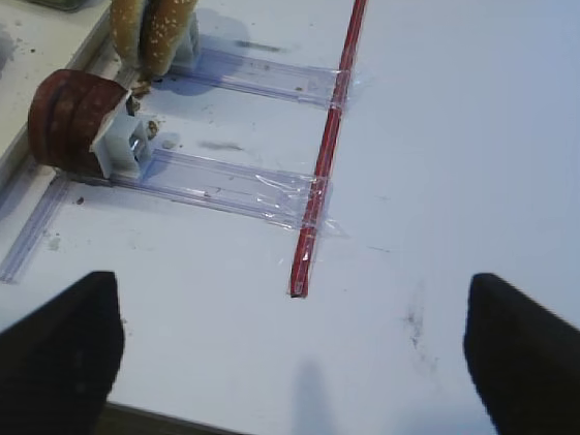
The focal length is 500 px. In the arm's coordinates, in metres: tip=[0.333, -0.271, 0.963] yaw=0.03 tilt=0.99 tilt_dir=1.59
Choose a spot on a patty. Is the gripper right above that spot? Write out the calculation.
Patty: at (70, 120)
Spot straight below the gripper: (285, 429)
Gap right in the image ≈ -0.127 m
Gap up in the image ≈ 0.153 m
Image right, in the arm's axes = (cos(yaw), sin(yaw)) = (cos(0.03), sin(0.03)) = (1.000, 0.030)
Image up, in the arm's axes = (-sin(yaw), cos(yaw)) = (-0.030, 1.000)
Move = gap right × image right + gap up × image up = -0.127 × (1.000, 0.030) + 0.153 × (-0.030, 1.000) = (-0.132, 0.149) m
New position = tip + move = (0.333, -0.271) + (-0.132, 0.149) = (0.201, -0.122) m
Length of the move = √((-0.132)² + 0.149²) = 0.199 m
Lined up (within 0.02 m)? 0.199 ≥ 0.02, so no
